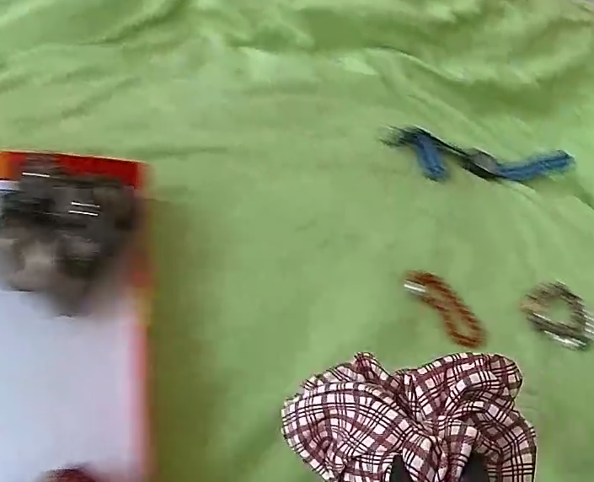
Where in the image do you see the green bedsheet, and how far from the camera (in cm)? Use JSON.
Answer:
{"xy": [243, 51], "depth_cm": 55.1}

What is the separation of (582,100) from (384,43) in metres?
0.269

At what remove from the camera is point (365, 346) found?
1.047ft

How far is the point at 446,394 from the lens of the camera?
0.124 m

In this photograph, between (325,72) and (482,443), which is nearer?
(482,443)

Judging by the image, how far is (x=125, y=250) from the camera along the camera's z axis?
0.315 meters

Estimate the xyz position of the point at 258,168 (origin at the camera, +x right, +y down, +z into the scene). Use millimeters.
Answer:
(-32, -58, 416)

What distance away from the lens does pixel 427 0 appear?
0.546m

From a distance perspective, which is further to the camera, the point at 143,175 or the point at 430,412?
the point at 143,175

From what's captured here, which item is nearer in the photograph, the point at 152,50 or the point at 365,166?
the point at 365,166

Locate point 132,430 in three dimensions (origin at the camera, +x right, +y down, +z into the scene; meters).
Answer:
(-0.087, 0.089, 0.241)

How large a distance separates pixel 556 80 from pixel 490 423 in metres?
0.587

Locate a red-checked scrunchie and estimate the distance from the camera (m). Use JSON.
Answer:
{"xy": [411, 426], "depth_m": 0.118}

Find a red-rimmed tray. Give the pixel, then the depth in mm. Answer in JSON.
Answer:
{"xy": [141, 313], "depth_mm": 267}

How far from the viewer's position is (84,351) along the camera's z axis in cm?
26.4

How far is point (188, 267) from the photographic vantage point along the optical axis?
13.03 inches

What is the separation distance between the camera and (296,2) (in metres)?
0.544

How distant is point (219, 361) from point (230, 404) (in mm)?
28

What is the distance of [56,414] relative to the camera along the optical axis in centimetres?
23.5

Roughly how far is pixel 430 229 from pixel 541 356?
0.459 feet
